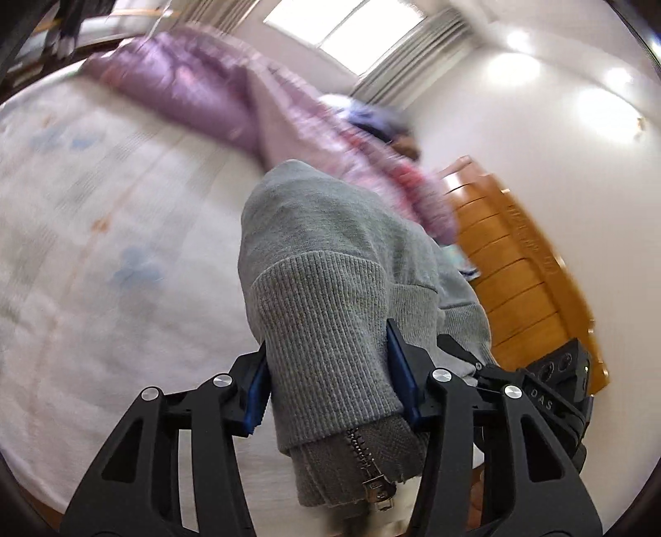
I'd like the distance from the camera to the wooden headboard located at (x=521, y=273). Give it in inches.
approx. 41.0 in
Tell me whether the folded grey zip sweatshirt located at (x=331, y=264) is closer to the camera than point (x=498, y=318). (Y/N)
Y
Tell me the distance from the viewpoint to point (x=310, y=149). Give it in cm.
approx. 69.5 cm
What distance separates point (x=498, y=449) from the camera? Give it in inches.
approx. 1.9 in
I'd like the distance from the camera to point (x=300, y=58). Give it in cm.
approx. 215.5 cm
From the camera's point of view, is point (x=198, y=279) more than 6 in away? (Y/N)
Y
